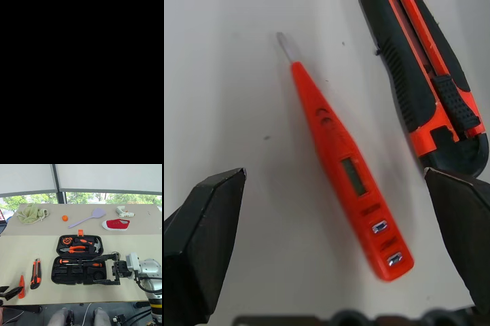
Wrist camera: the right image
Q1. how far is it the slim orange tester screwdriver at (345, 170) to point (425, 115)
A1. ~2.0in.

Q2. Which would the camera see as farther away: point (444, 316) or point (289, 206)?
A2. Point (289, 206).

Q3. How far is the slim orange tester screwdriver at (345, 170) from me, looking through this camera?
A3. ~4.7in.

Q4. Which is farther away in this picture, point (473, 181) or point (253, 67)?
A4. Point (253, 67).

